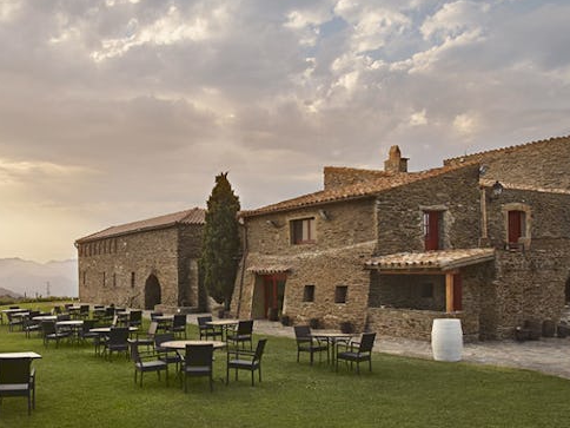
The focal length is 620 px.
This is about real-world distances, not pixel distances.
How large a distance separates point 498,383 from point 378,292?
30.1 feet

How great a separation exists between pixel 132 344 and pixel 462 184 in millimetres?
14954

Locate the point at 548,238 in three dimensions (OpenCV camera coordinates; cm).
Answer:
(794, 76, 2031)

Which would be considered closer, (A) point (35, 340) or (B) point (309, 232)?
(A) point (35, 340)

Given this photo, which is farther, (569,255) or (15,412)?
(569,255)

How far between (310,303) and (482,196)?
22.8 feet

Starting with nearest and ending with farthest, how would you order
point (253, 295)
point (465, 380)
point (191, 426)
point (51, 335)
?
point (191, 426) → point (465, 380) → point (51, 335) → point (253, 295)

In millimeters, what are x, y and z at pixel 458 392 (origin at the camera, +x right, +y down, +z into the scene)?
(2715, 2830, 10383)

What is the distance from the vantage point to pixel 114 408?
848cm

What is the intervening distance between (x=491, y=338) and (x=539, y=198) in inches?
362

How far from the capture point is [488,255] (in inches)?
717

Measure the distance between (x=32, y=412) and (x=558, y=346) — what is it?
14016mm

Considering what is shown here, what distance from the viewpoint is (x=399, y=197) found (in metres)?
20.6

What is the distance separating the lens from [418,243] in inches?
834

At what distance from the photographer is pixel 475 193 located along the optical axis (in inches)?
888

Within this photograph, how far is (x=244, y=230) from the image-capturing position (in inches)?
1050

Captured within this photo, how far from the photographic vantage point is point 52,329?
1500cm

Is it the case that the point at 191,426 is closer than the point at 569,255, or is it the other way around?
the point at 191,426

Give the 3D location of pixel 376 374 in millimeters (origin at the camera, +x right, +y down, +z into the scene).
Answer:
(1652, 2975, 11911)

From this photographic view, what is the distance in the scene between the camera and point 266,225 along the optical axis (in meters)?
25.4

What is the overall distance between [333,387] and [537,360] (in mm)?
6259

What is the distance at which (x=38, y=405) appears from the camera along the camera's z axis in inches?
338

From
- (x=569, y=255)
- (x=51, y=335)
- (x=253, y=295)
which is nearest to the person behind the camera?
(x=51, y=335)
